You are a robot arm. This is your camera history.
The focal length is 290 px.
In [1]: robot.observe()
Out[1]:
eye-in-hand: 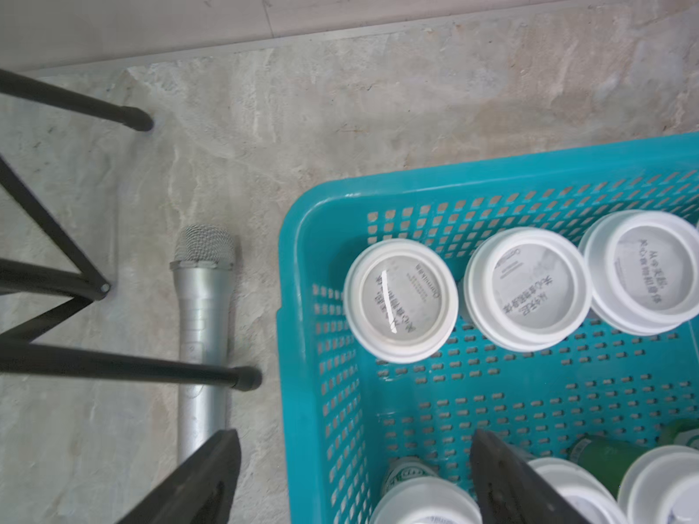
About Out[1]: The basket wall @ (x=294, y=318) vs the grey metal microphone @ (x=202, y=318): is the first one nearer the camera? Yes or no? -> Yes.
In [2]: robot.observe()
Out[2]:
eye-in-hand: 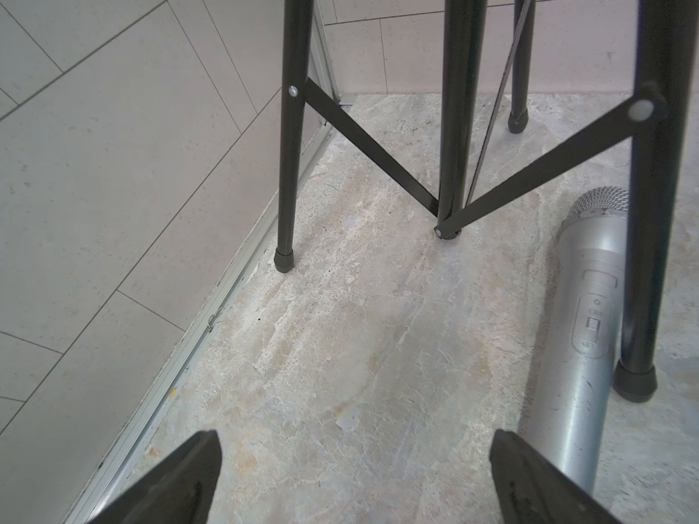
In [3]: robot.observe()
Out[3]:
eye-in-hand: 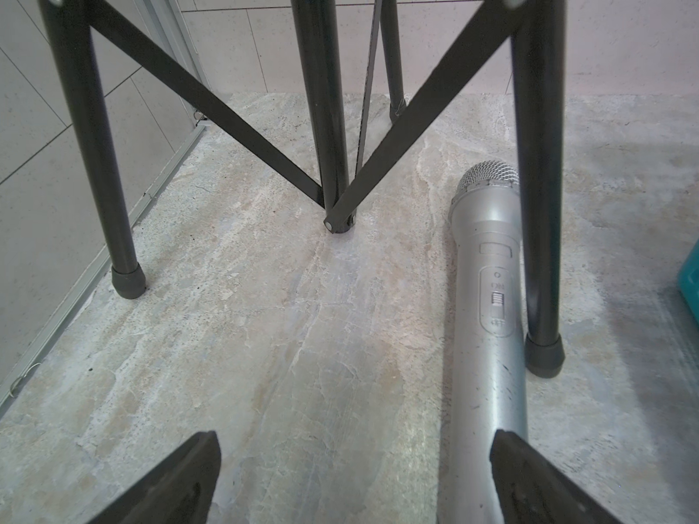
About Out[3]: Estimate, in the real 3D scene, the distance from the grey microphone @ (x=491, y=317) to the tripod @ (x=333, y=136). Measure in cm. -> ~12.1 cm.
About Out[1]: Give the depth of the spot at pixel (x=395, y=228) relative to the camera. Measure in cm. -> ~19.0 cm.
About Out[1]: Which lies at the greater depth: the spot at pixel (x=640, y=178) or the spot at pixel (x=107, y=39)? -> The spot at pixel (x=107, y=39).
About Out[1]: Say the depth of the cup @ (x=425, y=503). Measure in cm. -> ~15.6 cm.
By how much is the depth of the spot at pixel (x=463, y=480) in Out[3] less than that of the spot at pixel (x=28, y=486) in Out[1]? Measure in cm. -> 12.5 cm.
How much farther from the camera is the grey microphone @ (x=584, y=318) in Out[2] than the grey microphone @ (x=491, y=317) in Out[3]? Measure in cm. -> 2.5 cm.
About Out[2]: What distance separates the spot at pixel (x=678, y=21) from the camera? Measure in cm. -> ~8.2 cm.
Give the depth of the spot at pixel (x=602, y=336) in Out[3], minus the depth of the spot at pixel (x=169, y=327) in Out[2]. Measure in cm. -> -14.7 cm.
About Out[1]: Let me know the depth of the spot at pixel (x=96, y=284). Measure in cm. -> ~24.3 cm.
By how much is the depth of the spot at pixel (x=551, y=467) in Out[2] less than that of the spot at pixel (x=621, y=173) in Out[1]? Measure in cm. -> 9.1 cm.
